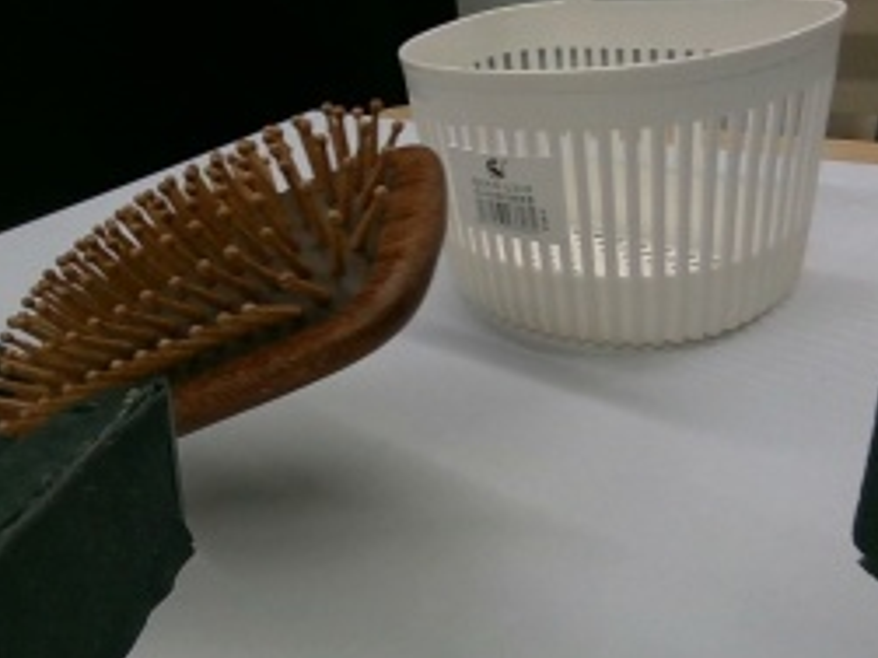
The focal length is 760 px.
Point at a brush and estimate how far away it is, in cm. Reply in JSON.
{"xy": [250, 274], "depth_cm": 17.5}
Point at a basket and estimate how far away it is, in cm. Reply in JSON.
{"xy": [620, 113], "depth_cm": 22.4}
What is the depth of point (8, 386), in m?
0.20
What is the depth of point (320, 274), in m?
0.17
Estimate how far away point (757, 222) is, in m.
0.25
